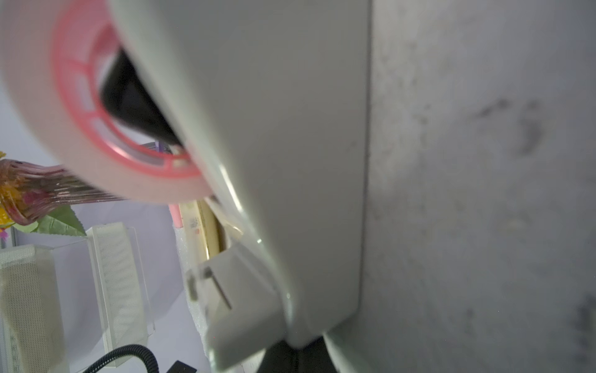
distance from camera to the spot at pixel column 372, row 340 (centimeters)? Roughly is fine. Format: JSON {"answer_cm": 7}
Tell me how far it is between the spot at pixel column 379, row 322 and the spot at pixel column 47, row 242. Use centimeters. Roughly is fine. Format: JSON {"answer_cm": 90}
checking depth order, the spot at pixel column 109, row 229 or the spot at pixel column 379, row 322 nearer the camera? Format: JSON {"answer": "spot at pixel column 379, row 322"}
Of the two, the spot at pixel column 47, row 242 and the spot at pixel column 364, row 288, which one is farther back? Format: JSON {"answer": "spot at pixel column 47, row 242"}
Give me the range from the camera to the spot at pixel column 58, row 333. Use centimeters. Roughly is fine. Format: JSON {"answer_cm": 54}
